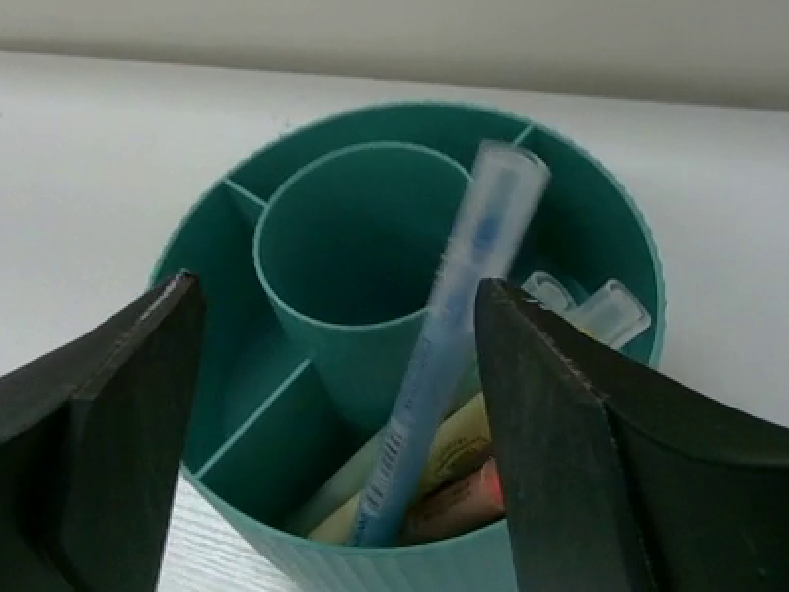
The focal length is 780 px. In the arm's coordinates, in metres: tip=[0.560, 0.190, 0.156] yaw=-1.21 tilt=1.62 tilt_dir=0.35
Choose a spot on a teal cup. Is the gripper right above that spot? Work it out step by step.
Teal cup: at (361, 581)
Going straight down, the gripper lands at: (385, 434)
Gap right in the image ≈ -0.011 m
Gap up in the image ≈ -0.027 m
Image right, in the arm's axes = (cos(yaw), sin(yaw)) = (cos(-1.21), sin(-1.21)) = (0.353, -0.936)
Image up, in the arm's axes = (-sin(yaw), cos(yaw)) = (0.936, 0.353)
Move = gap right × image right + gap up × image up = -0.011 × (0.353, -0.936) + (-0.027) × (0.936, 0.353) = (-0.029, 0.001) m
New position = tip + move = (0.560, 0.190) + (-0.029, 0.001) = (0.531, 0.191) m
Length of the move = √((-0.029)² + 0.001²) = 0.029 m
Lined up (within 0.02 m)? 0.029 ≥ 0.02, so no
